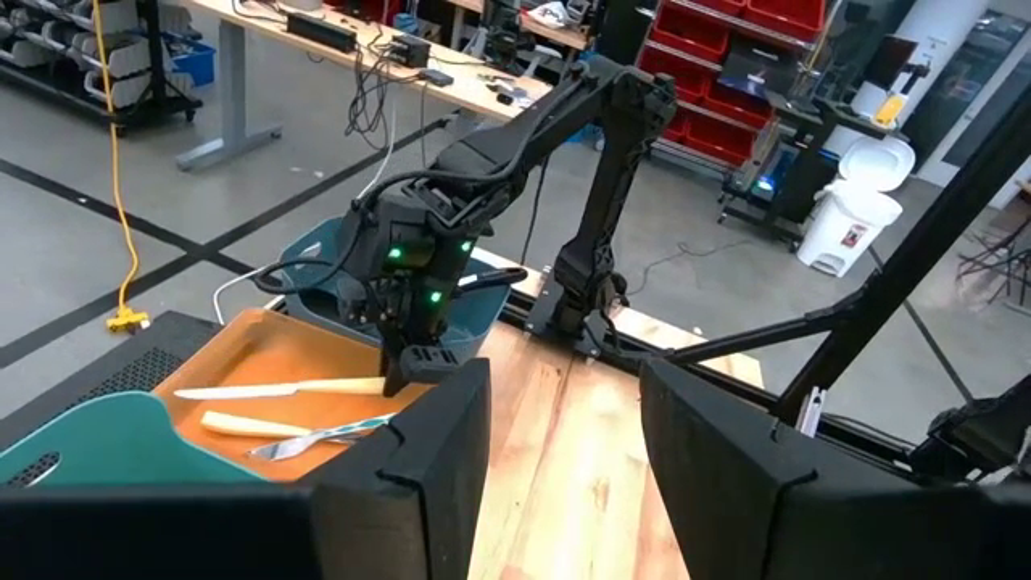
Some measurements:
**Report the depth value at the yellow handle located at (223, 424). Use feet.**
1.8

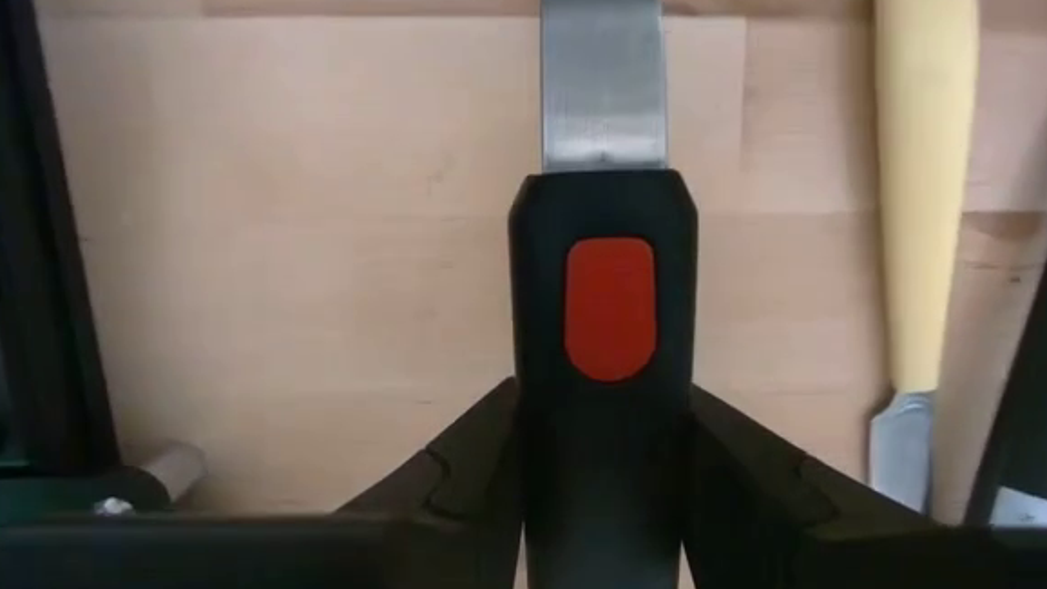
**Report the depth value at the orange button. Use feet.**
0.3

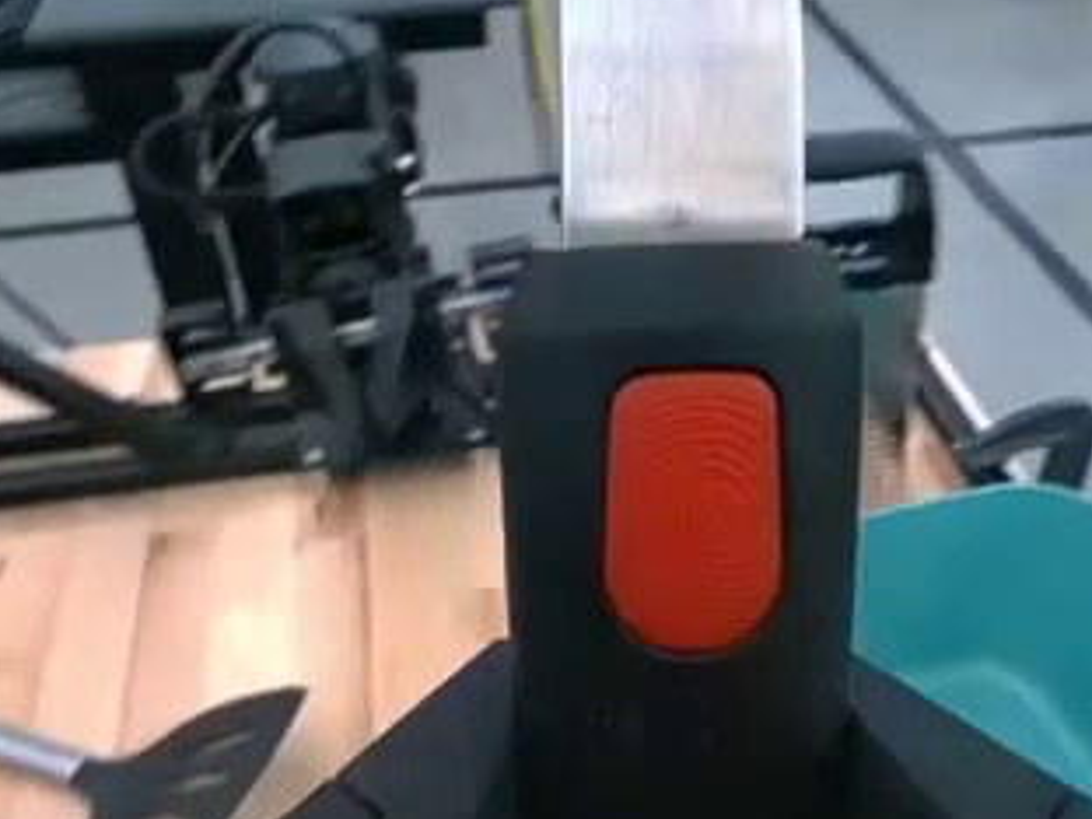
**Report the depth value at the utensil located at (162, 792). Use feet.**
1.8

